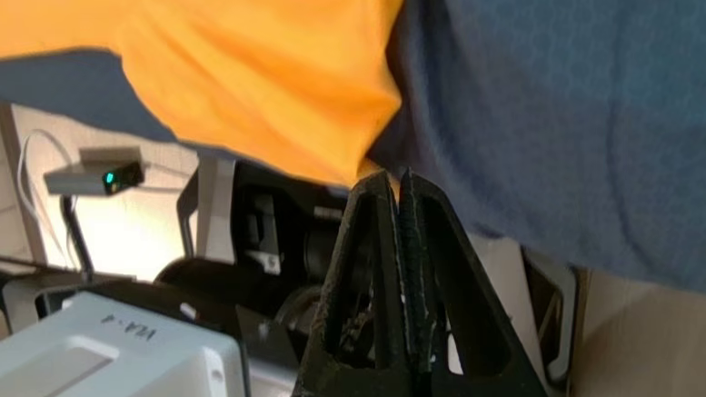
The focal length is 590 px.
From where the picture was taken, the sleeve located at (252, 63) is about 27.5 centimetres away.
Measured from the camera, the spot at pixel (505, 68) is 21.8 centimetres away.
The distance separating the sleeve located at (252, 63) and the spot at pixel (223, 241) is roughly 59.3 centimetres.
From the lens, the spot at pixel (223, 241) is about 83.8 centimetres away.
